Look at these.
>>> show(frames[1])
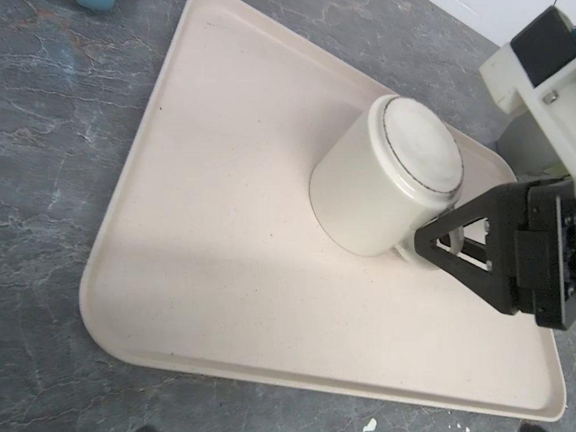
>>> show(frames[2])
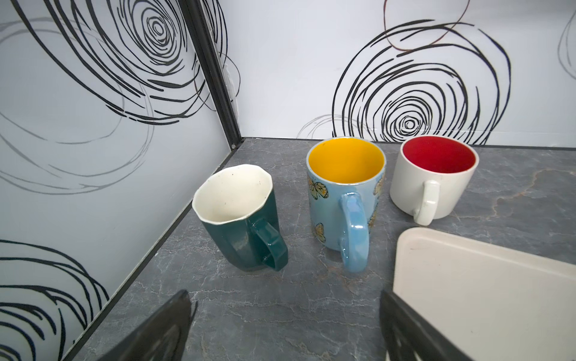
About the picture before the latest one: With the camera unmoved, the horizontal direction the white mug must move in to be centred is left.
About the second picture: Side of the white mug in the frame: right.
